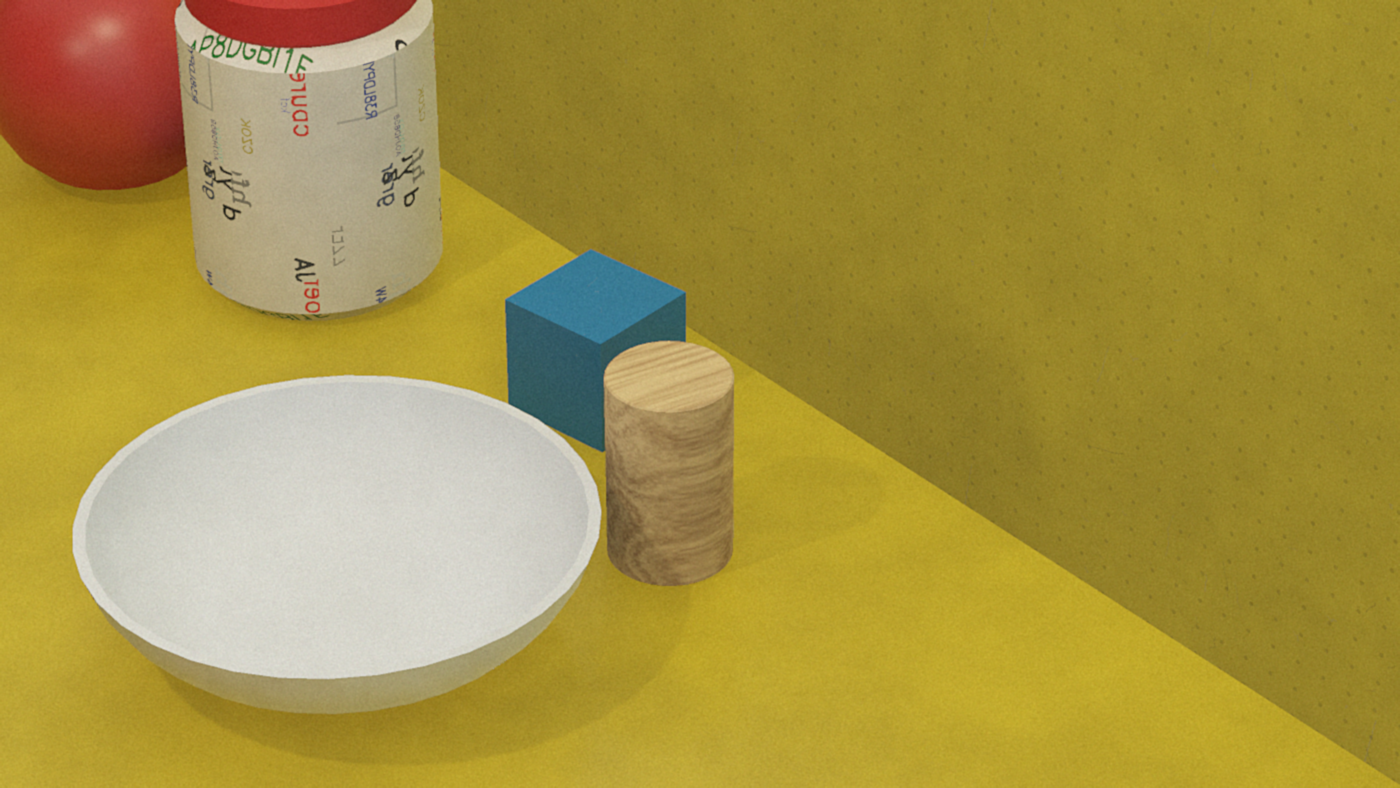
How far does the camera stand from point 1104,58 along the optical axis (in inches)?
51.67

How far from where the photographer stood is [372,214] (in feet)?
3.428

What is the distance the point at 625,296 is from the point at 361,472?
0.290 ft

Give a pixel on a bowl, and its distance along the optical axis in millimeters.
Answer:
(337, 541), 968 millimeters

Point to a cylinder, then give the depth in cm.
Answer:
(669, 462), 93.7 cm

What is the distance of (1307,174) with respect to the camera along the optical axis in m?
1.253

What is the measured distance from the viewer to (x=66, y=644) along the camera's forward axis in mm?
938

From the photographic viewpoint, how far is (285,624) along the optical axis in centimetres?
93.8

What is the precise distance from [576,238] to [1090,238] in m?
0.333

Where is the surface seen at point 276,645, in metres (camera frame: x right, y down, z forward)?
(-0.104, 0.062, 0.931)

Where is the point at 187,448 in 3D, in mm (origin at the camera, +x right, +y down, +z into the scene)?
(-131, 14, 964)

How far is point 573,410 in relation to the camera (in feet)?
3.312

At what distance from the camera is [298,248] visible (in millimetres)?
1045

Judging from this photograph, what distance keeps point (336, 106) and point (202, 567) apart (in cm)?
14.2

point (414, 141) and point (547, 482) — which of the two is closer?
point (547, 482)

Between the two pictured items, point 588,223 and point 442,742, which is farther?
point 588,223

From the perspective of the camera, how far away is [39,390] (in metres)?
1.035

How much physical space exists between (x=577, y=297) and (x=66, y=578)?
6.12 inches

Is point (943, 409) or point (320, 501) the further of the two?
point (943, 409)
